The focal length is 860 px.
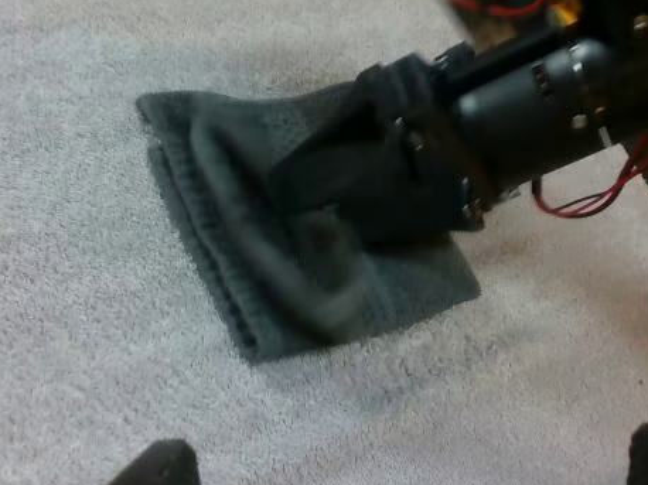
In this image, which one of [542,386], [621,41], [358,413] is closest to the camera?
[621,41]

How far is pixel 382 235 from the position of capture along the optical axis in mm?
399

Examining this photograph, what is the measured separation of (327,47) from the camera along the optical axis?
54.3 cm

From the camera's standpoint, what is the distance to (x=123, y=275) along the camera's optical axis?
388 mm

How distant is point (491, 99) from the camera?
1.076 feet

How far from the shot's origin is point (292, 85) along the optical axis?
1.668 ft

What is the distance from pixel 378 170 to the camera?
350 millimetres

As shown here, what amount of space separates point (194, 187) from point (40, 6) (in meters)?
0.120

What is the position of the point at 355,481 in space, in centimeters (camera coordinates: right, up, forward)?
(1.4, -10.9, 39.0)

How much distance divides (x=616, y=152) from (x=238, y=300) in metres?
0.374

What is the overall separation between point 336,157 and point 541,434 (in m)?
0.207

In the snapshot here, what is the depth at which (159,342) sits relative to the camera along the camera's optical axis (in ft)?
1.245

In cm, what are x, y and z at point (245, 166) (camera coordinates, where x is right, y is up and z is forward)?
(-4.0, 3.9, 44.2)

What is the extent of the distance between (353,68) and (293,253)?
0.167 metres

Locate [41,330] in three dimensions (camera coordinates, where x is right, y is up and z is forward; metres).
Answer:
(-0.114, -0.036, 0.358)

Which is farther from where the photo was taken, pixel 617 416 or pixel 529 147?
pixel 617 416

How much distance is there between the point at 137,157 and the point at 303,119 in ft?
0.319

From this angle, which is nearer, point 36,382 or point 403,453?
point 36,382

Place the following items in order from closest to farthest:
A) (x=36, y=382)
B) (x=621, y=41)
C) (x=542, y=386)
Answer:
1. (x=621, y=41)
2. (x=36, y=382)
3. (x=542, y=386)

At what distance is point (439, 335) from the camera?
46.1 centimetres

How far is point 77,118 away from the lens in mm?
422

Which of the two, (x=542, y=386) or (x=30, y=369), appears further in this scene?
(x=542, y=386)

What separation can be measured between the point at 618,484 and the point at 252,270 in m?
0.239
